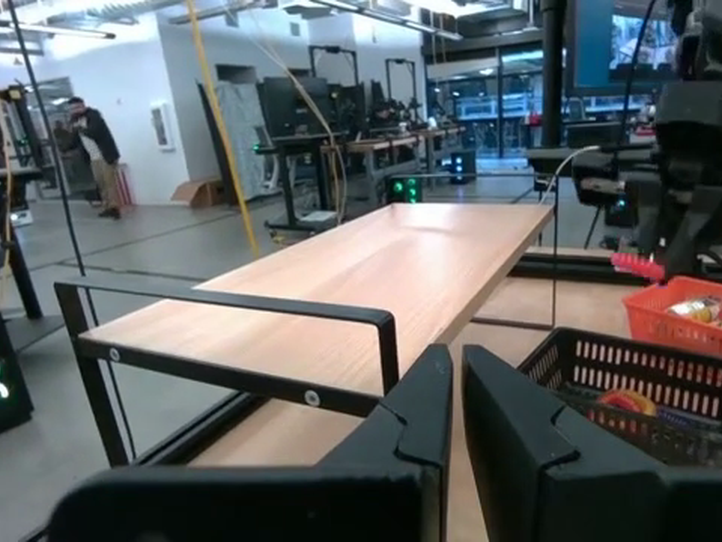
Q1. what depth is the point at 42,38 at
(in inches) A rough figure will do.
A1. 193 in.

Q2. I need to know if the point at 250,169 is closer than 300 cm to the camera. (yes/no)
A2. No.

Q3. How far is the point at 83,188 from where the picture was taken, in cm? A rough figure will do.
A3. 499 cm.

